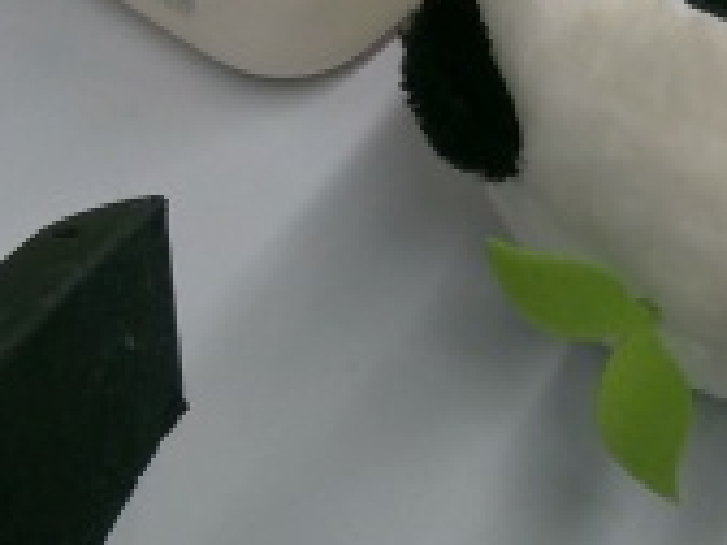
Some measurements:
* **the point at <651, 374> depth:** 166 millimeters
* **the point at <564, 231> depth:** 175 millimeters
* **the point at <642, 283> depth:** 166 millimeters
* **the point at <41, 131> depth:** 263 millimeters
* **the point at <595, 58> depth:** 160 millimeters
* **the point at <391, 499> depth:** 214 millimeters
